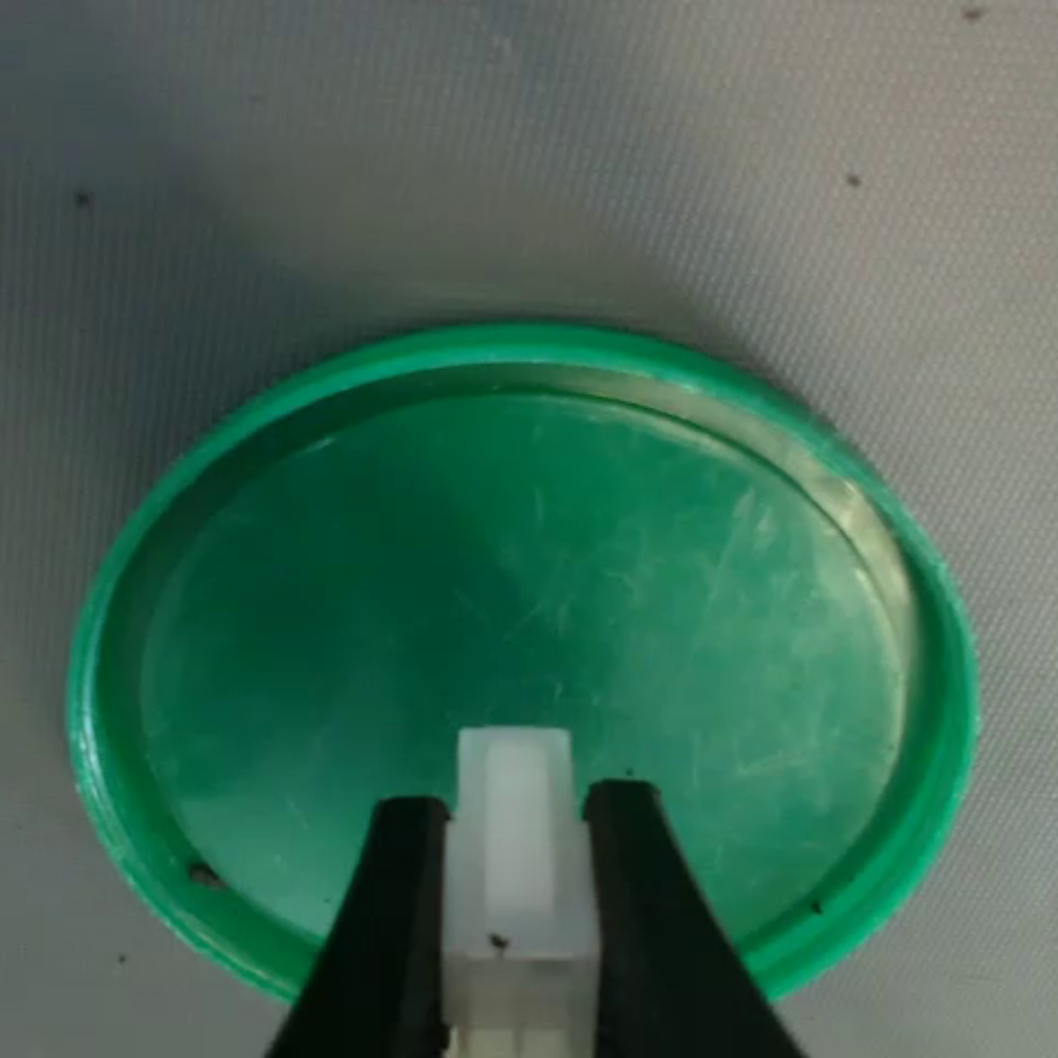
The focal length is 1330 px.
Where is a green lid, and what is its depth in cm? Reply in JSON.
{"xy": [693, 618], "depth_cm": 12.8}
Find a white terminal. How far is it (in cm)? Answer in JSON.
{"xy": [514, 847], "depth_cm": 10.1}
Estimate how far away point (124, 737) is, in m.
0.14
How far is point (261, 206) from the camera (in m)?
0.11
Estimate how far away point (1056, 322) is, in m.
0.12
